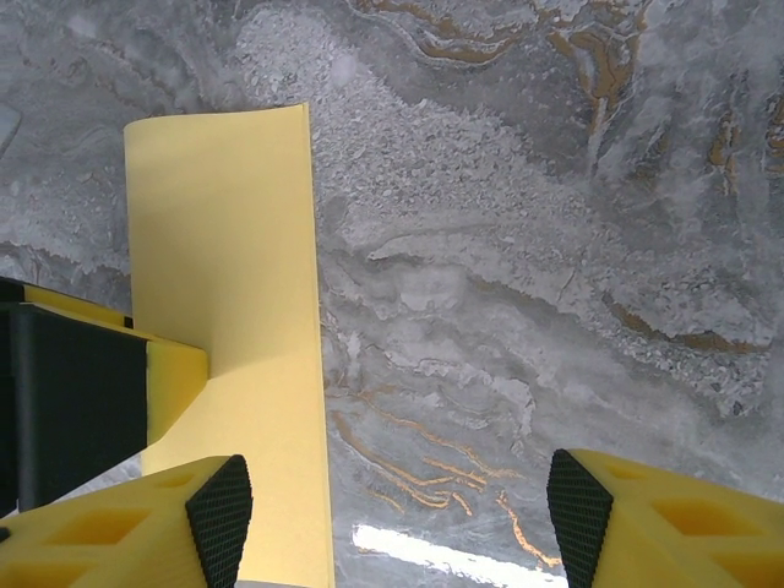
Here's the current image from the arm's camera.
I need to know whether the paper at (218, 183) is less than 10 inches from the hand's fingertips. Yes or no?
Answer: Yes
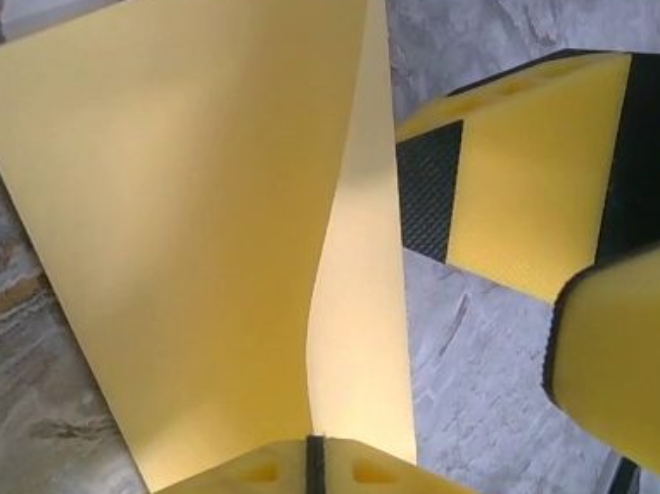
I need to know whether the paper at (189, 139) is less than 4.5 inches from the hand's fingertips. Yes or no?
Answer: Yes
